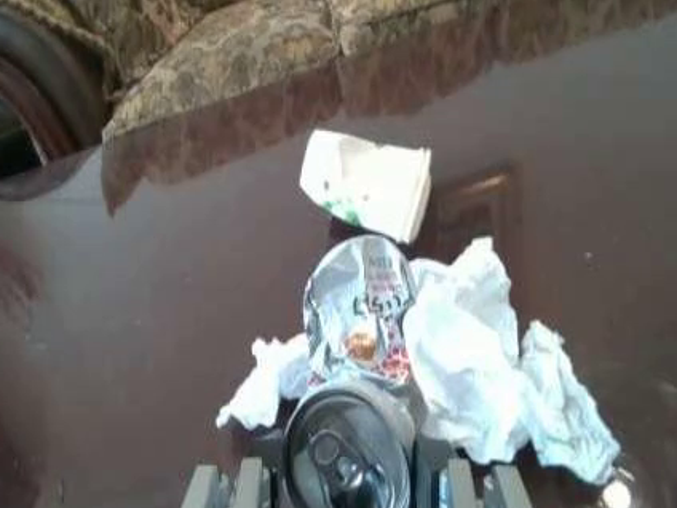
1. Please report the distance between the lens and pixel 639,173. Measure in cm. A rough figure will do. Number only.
35
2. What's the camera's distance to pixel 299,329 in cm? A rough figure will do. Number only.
31
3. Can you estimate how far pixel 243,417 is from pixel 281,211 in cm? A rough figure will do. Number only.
19
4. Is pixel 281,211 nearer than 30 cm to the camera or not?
No
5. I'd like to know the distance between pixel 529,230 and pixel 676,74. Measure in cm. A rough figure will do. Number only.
22
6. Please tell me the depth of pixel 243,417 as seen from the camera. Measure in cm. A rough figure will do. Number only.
26
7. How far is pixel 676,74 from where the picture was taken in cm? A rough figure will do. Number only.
45
